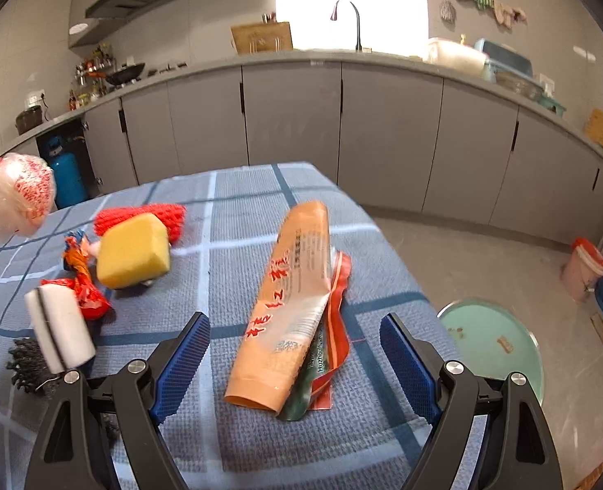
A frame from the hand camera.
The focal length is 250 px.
**Question:** How far is the green round bin seen at [494, 341] from where the picture was taken?
**Answer:** 30.1 centimetres

**Question:** The orange snack wrapper seen at [293, 304] — depth?
**Answer:** 15.7 centimetres

**Question:** how far away is the point at [304, 233] from the camera in this shot
**Answer:** 18.7 centimetres

**Question:** From the camera, how far is the twisted red wrapper seen at [84, 284]?
**Answer:** 17.2 centimetres

